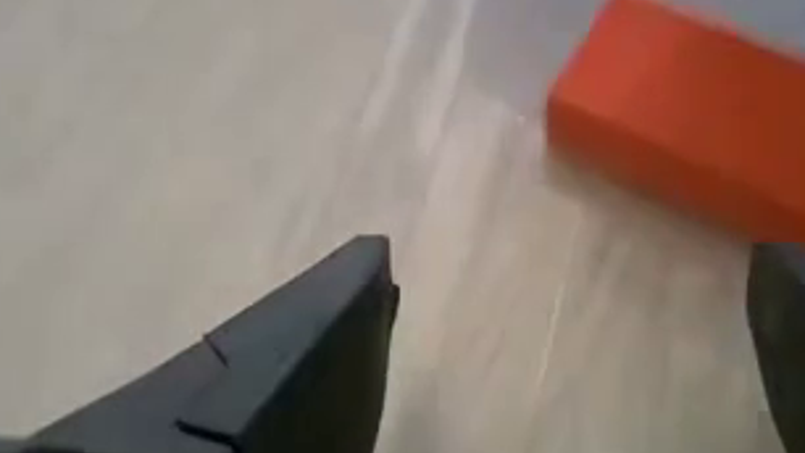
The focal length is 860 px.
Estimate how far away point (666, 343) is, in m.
0.130
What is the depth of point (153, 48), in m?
0.166
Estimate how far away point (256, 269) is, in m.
0.140
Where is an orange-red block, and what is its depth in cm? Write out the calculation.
Position in the image: (722, 125)
Edges: (715, 220), (782, 51)
Span in pixels = sqrt((782 - 715)**2 + (220 - 51)**2) = 182 px
Physical span ~ 3.1 cm
Depth = focal length * physical span / span in pixels = 860 * 3.1 / 182 = 14.6 cm
